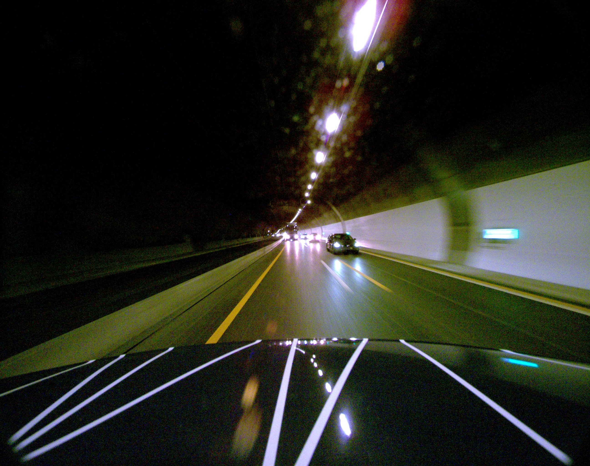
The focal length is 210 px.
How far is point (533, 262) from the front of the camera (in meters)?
5.99

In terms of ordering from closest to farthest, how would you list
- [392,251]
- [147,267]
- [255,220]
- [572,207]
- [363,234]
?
1. [572,207]
2. [147,267]
3. [392,251]
4. [363,234]
5. [255,220]

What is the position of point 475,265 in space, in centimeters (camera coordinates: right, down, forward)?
(680, 114, 787)

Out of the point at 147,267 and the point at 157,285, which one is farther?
the point at 147,267

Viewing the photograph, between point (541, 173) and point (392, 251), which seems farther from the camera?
point (392, 251)

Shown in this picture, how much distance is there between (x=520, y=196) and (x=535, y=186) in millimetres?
492

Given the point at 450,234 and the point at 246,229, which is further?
the point at 246,229

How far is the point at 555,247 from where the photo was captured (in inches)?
218

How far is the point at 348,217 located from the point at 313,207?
14.7 m

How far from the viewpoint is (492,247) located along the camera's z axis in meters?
7.33

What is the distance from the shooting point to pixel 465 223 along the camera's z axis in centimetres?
855

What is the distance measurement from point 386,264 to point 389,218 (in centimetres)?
609

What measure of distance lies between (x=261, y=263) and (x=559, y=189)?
11.3 meters

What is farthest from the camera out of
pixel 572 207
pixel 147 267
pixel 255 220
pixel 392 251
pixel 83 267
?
pixel 255 220

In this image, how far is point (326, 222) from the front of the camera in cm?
4044

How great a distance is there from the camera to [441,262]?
9645 millimetres

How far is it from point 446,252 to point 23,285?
54.2 ft

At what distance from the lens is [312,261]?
12.2m

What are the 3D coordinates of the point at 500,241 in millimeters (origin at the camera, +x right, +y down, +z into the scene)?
(6709, 215, 6790)

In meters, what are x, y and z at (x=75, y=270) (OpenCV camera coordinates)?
(-9.56, 1.52, 8.95)

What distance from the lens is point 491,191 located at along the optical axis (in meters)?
7.11

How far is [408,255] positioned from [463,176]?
5769mm

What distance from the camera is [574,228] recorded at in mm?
5188
